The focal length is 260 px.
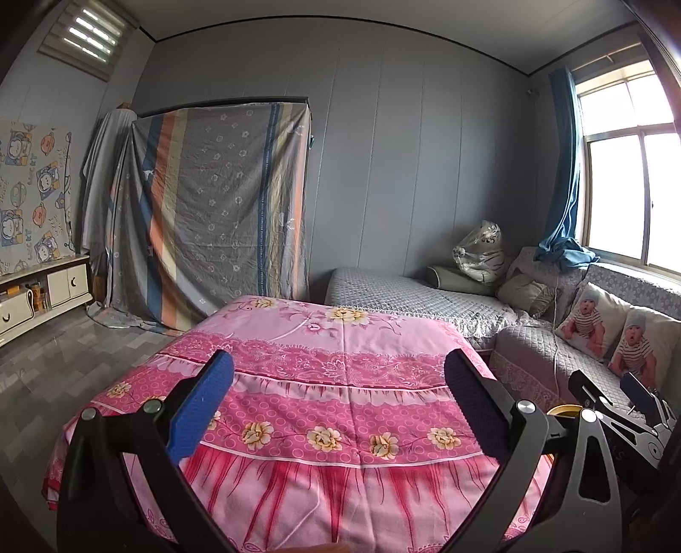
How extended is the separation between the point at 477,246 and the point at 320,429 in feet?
6.349

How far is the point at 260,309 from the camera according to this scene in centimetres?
72.6

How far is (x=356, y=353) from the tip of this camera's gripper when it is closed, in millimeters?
443

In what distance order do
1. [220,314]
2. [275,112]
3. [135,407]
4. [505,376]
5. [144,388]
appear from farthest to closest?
[275,112] > [505,376] > [220,314] > [144,388] > [135,407]

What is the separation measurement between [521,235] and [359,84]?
6.730 ft

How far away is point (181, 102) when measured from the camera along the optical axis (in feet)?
5.702

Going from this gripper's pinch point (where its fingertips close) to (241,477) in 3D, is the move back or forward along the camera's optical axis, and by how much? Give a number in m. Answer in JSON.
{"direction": "forward", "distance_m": 0.080}

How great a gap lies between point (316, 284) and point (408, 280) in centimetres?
74.4

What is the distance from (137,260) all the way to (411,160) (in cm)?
231.2

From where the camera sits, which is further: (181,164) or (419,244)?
(419,244)

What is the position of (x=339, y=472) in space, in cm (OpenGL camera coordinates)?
(-0.1, -22.9, -24.3)

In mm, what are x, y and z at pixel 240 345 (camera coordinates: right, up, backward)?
(-211, -146, -511)

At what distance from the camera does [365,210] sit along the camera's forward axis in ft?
6.724

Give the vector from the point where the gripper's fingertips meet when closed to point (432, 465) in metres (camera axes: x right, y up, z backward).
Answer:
(0.116, -0.205, -0.122)

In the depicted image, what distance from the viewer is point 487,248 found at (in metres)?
1.862

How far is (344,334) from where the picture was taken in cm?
64.8

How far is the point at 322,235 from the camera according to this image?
2.080 metres

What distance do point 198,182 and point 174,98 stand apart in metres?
1.358

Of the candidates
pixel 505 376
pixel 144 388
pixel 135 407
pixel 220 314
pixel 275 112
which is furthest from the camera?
pixel 275 112

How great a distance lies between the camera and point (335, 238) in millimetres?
2091

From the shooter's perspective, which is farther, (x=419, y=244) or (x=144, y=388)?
(x=419, y=244)

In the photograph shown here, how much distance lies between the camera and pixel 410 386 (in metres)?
0.452

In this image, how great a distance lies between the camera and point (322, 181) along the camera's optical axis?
1.986 metres

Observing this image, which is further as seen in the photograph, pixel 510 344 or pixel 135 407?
pixel 510 344

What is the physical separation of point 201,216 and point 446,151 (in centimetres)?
199.7

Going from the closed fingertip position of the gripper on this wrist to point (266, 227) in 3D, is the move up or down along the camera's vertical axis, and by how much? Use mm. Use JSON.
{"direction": "up", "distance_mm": 333}

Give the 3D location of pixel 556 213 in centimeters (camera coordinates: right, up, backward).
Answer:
(165.8, 48.1, -145.3)
